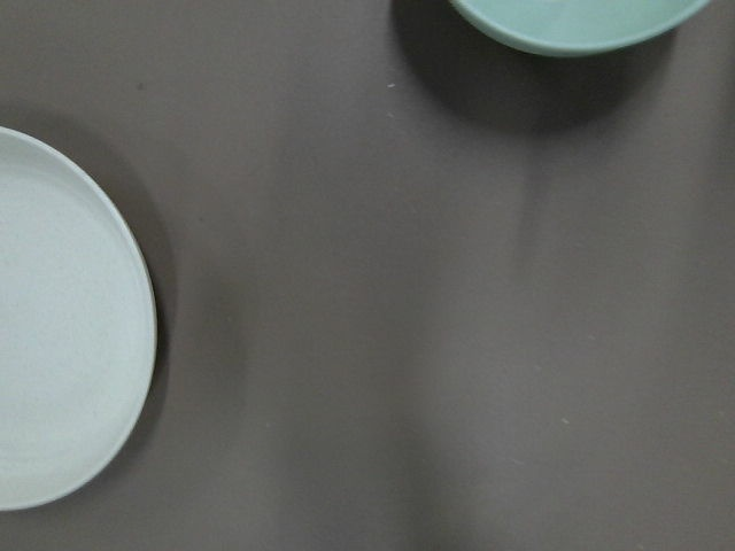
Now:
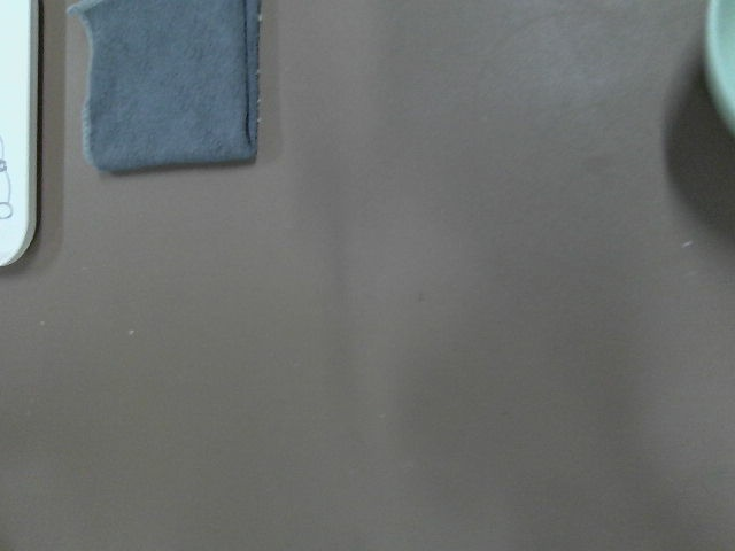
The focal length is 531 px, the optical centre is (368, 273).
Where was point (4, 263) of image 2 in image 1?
out of view
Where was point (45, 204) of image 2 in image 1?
out of view
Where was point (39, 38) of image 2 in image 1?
out of view
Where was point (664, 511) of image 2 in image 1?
[345, 349]
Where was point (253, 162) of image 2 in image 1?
out of view
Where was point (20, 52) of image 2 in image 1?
out of view
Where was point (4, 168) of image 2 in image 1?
out of view
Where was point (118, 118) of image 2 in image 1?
out of view
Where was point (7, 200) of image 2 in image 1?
out of view
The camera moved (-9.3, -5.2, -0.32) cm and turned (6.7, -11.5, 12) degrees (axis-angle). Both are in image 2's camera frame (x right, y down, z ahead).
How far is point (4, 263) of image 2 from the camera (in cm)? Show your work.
In image 1: out of view, so can't triangulate
Depth: about 37.8 cm
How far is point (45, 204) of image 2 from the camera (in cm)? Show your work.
In image 1: out of view, so can't triangulate
Depth: about 37.9 cm
